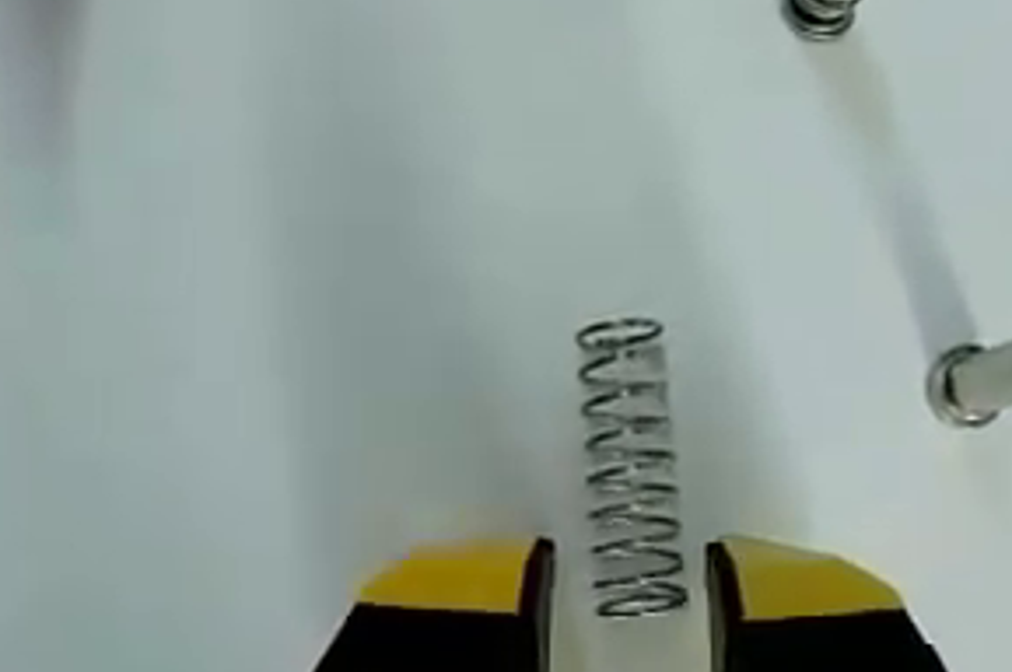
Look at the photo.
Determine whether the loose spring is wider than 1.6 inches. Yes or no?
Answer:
no
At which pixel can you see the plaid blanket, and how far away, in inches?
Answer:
I can't spot any plaid blanket.
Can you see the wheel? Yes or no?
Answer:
no
